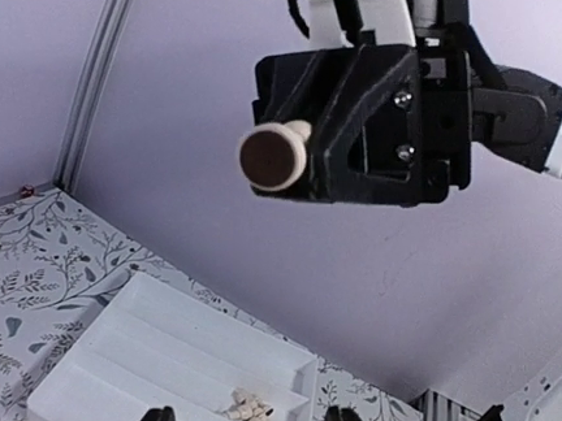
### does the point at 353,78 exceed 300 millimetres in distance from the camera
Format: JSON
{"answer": false}

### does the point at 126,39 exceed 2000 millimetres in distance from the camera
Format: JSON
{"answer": false}

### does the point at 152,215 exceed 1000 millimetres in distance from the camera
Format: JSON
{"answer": false}

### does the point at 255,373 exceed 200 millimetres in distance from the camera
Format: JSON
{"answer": true}

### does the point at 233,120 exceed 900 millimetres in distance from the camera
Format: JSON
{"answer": false}

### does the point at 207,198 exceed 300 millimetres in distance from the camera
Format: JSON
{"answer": true}

